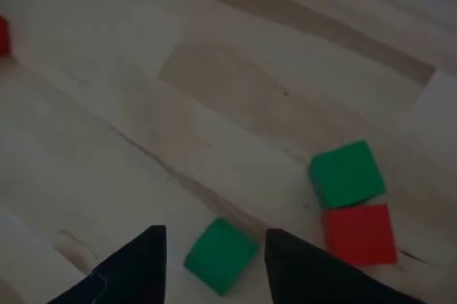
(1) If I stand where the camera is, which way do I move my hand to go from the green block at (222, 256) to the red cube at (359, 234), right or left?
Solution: Right.
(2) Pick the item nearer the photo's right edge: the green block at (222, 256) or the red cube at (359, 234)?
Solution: The red cube.
